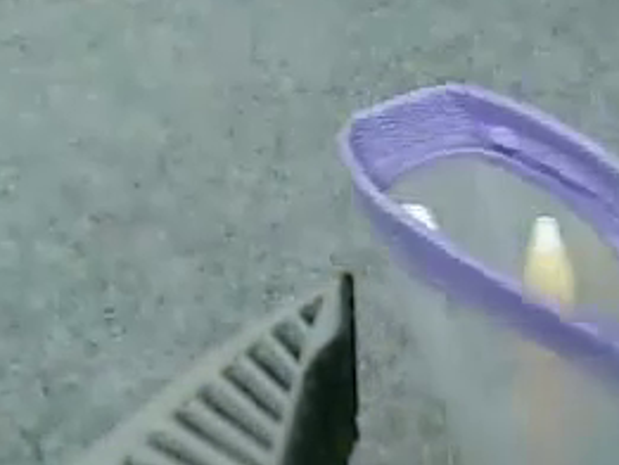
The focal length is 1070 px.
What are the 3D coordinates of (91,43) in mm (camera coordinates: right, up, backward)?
(-109, 95, -551)

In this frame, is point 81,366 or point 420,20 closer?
point 81,366

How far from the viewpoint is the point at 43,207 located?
1.569 feet

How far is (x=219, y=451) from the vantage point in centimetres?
10.2

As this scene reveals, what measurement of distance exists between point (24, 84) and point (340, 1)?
16.3 cm

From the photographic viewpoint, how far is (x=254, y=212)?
469mm

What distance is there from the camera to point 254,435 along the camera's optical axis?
0.104 metres

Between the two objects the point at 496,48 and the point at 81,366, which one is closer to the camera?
the point at 81,366

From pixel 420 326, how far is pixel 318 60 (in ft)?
0.560

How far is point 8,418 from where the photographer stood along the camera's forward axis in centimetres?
41.2

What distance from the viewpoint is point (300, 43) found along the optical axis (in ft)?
1.780

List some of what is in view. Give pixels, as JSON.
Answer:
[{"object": "pouch", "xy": [579, 454]}]

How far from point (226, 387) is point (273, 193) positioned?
14.42 inches

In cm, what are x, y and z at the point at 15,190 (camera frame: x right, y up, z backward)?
(-12.6, 1.9, -48.5)

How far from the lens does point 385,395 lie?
1.335 ft

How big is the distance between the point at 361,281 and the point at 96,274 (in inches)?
4.24

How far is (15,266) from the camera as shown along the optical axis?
457 mm
